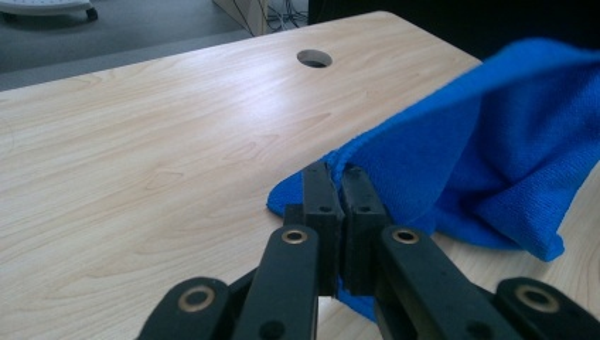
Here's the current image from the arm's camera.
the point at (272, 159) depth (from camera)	11.3 inches
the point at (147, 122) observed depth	11.8 inches
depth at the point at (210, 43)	61.7 inches
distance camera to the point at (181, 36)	62.0 inches
